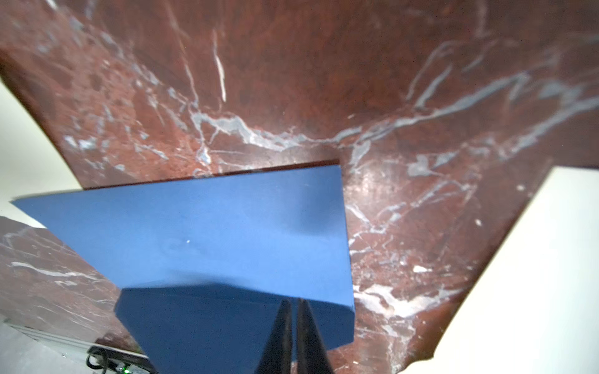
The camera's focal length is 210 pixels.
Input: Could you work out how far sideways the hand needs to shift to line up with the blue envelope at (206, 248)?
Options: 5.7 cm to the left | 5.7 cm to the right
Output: 5.7 cm to the left
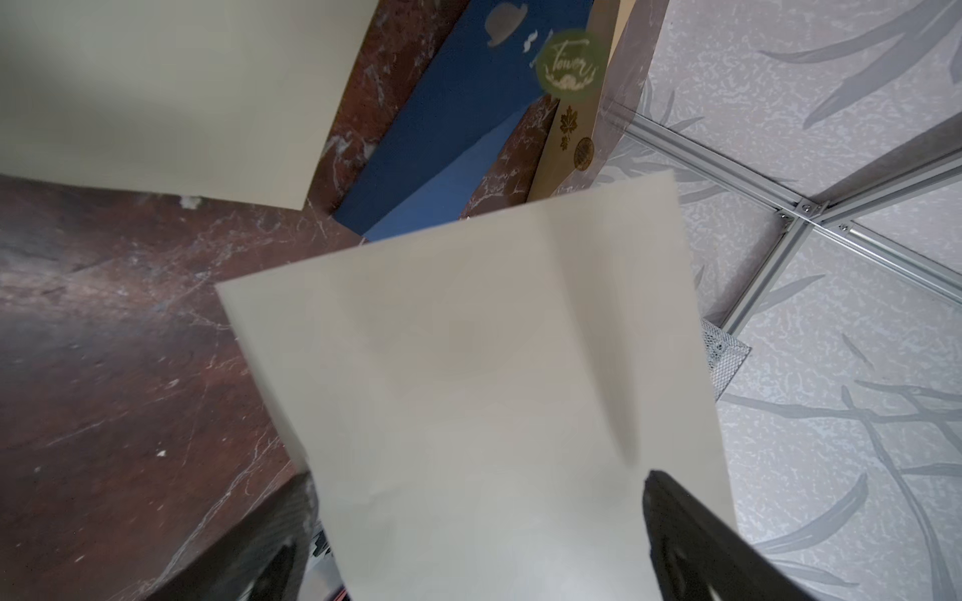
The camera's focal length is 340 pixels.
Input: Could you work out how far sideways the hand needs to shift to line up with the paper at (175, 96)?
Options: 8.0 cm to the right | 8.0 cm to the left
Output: 8.0 cm to the left
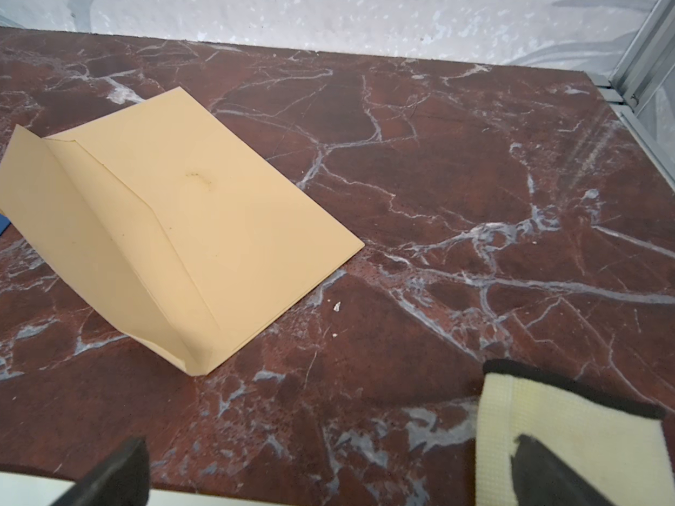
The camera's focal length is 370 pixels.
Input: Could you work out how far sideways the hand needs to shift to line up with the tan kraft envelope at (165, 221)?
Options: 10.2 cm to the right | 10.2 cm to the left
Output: 10.2 cm to the left
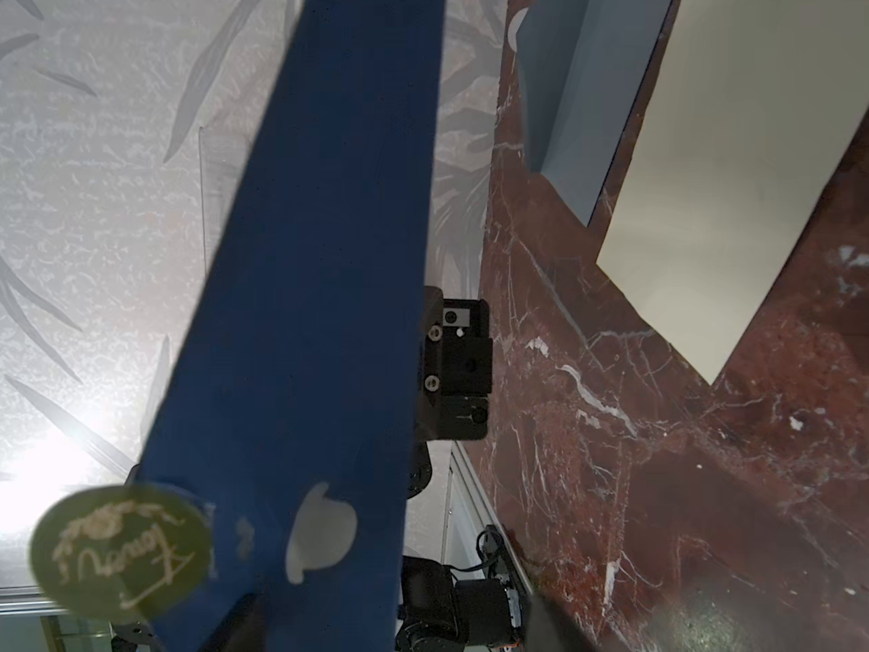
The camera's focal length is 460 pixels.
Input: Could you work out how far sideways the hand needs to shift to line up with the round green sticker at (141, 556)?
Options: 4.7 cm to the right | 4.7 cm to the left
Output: 4.7 cm to the left
